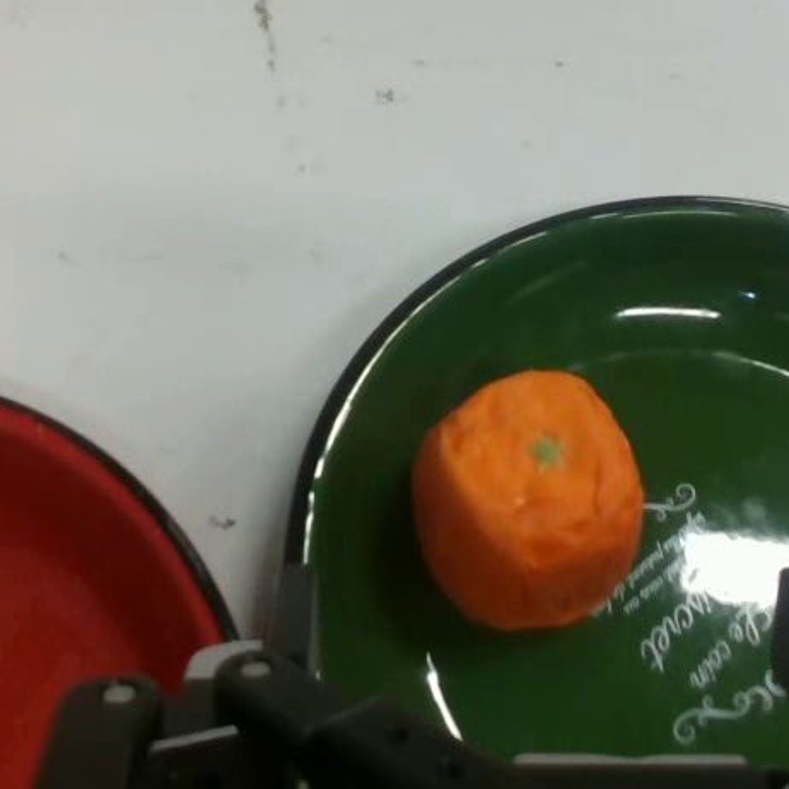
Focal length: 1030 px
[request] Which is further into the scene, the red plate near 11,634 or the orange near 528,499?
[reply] The red plate.
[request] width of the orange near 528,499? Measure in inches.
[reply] 2.3 in.
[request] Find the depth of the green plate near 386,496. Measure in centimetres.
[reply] 28.4 cm.
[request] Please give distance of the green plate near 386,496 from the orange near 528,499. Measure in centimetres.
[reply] 5.3 cm.
